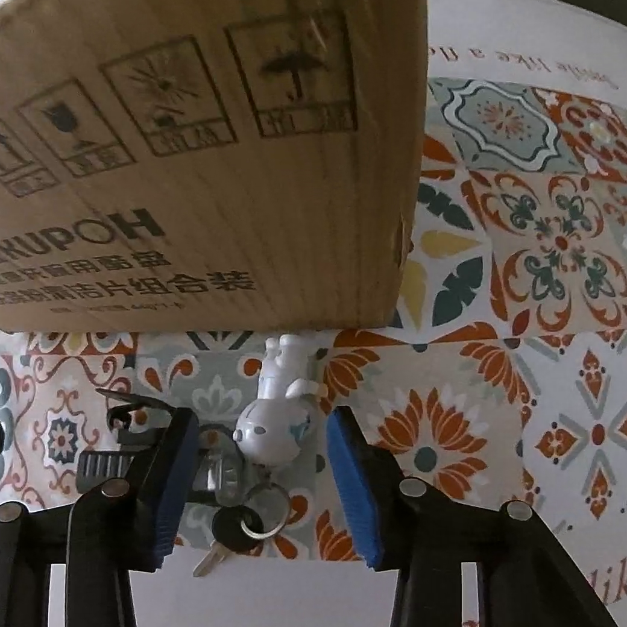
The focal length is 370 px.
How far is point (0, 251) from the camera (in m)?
0.102
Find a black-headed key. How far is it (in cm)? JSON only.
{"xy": [230, 541], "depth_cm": 13.7}
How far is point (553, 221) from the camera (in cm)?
15.2
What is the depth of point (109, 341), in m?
0.191
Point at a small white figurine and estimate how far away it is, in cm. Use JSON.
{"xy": [274, 424], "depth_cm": 13.0}
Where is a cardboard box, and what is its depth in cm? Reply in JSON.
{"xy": [180, 135], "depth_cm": 6.1}
